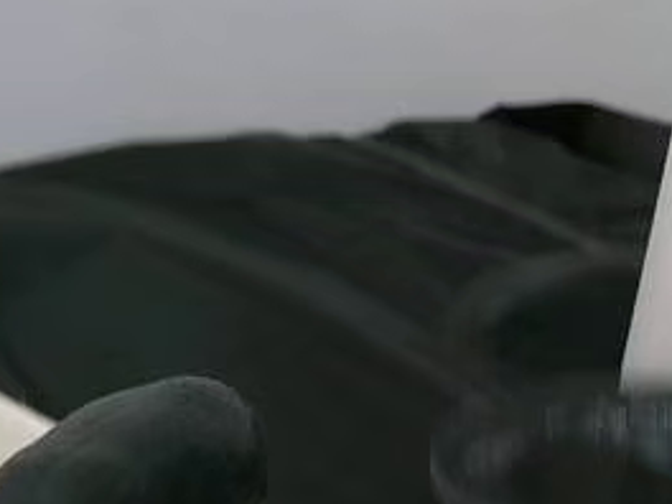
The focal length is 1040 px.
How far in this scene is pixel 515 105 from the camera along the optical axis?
0.819 m

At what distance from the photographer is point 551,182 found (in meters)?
0.757

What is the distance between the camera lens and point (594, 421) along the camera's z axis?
0.134 m

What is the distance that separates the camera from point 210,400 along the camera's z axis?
0.093 m

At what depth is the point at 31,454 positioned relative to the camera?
0.081 m

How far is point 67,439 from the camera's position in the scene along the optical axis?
82 mm
